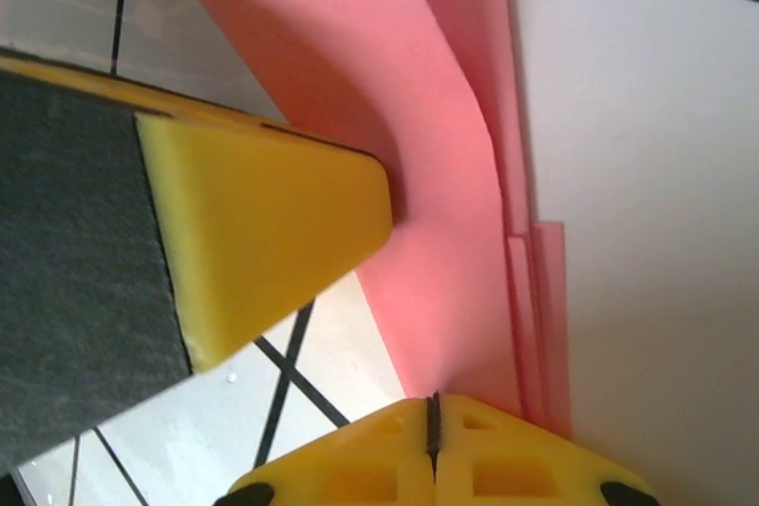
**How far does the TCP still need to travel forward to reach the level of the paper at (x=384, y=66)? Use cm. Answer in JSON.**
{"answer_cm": 2.7}

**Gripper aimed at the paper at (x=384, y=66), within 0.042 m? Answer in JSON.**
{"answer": false}

